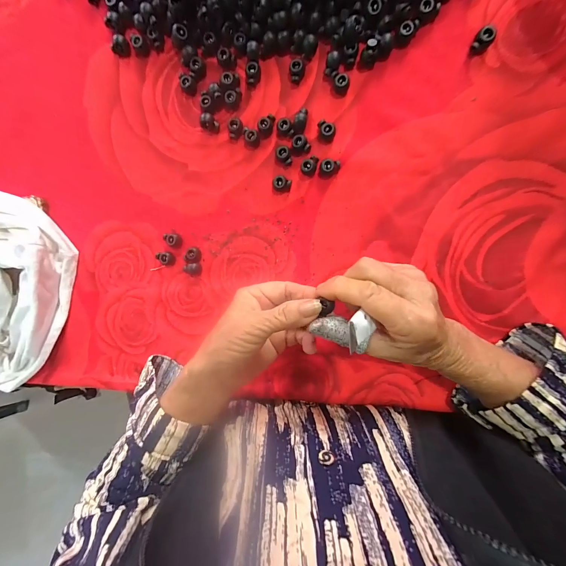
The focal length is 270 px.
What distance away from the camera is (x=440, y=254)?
263mm

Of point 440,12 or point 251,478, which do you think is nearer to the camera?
point 251,478

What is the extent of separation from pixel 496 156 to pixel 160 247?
34.6cm

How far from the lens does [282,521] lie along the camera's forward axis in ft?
0.570

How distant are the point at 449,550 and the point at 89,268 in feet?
1.300

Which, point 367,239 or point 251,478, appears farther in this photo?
point 367,239

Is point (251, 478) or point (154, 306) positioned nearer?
point (251, 478)

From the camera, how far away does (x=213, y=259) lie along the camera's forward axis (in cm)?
30.2

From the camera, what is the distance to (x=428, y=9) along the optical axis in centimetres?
23.7

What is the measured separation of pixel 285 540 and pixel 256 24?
41.1cm

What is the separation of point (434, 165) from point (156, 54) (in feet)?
0.994

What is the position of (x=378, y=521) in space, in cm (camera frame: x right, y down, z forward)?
(5.8, 14.6, 16.7)

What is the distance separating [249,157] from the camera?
0.936ft

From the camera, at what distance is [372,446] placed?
0.715 ft

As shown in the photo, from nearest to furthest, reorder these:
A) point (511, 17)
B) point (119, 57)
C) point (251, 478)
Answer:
point (251, 478)
point (511, 17)
point (119, 57)

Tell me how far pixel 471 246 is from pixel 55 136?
0.454 metres

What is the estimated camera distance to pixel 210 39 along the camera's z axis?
10.46 inches

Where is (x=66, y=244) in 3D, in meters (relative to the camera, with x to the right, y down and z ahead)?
(-0.247, -0.044, 0.310)

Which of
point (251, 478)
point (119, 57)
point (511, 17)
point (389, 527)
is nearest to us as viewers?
point (389, 527)

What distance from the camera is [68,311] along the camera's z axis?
0.323 m

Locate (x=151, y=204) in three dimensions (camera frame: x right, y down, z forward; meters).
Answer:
(-0.146, -0.087, 0.301)

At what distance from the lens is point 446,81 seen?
0.817ft

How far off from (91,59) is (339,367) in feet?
1.384
